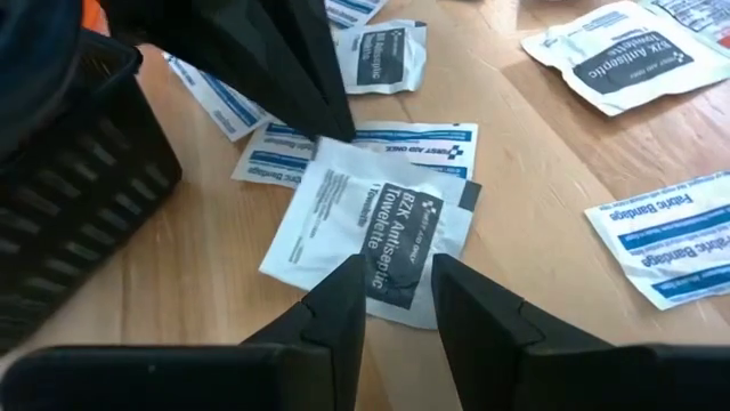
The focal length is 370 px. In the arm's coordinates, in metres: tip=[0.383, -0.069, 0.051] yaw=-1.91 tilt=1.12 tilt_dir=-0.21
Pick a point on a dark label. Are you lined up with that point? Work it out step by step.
Dark label: at (376, 228)
Going straight down, the gripper lands at: (405, 284)
Gap right in the picture ≈ -0.008 m
Gap up in the picture ≈ 0.020 m
Picture right, in the arm's axes = (cos(yaw), sin(yaw)) = (cos(-1.91), sin(-1.91)) = (-0.333, -0.943)
Picture up, in the arm's axes = (-sin(yaw), cos(yaw)) = (0.943, -0.333)
Move = gap right × picture right + gap up × picture up = -0.008 × (-0.333, -0.943) + 0.020 × (0.943, -0.333) = (0.022, 0.001) m
Goal = tip + move = (0.383, -0.069) + (0.022, 0.001) = (0.405, -0.068) m
Distance to move = √(0.022² + 0.001²) = 0.022 m
Lined up (within 0.02 m)? 0.022 ≥ 0.02, so no
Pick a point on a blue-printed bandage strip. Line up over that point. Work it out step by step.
Blue-printed bandage strip: at (412, 139)
Going straight down, the gripper lands at: (405, 284)
Gap right in the picture ≈ 0.009 m
Gap up in the picture ≈ 0.056 m
Picture right, in the arm's axes = (cos(yaw), sin(yaw)) = (cos(-1.91), sin(-1.91)) = (-0.333, -0.943)
Picture up, in the arm's axes = (-sin(yaw), cos(yaw)) = (0.943, -0.333)
Move = gap right × picture right + gap up × picture up = 0.009 × (-0.333, -0.943) + 0.056 × (0.943, -0.333) = (0.050, -0.027) m
Goal = tip + move = (0.383, -0.069) + (0.050, -0.027) = (0.433, -0.096) m
Distance to move = √(0.050² + (-0.027)²) = 0.057 m
Already lined up (within 0.02 m)? 0.057 ≥ 0.02, so no
